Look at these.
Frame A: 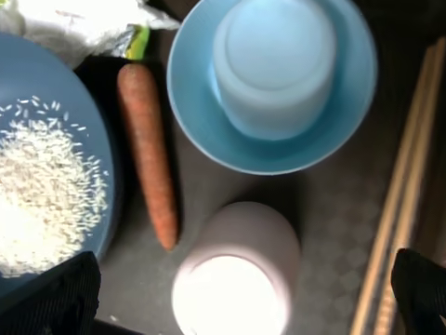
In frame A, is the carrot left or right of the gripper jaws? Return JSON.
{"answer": "left"}

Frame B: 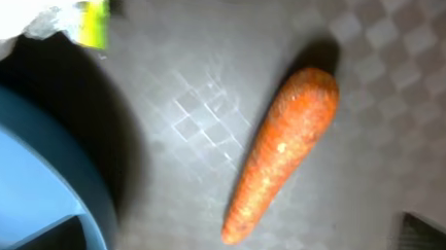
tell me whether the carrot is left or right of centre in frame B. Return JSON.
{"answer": "right"}

